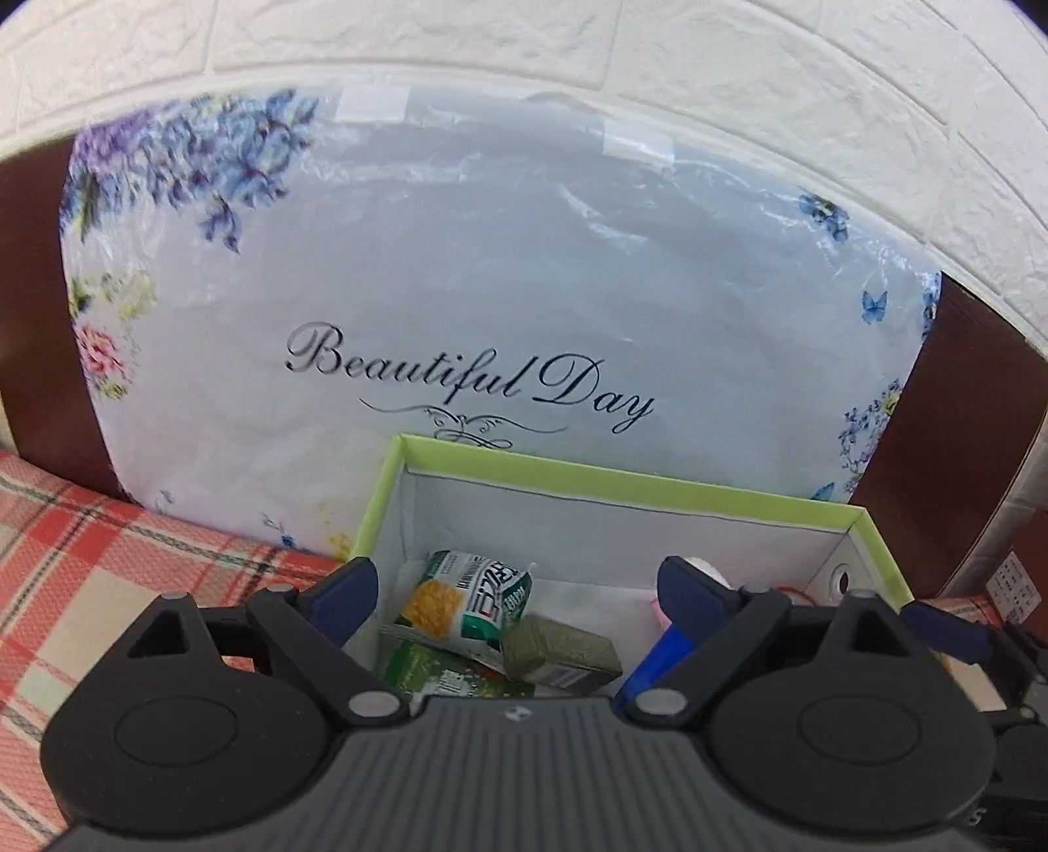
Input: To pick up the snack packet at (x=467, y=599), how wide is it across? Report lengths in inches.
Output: 2.1 inches wide.
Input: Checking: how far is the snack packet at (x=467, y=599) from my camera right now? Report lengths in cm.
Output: The snack packet at (x=467, y=599) sits about 22.9 centimeters away.
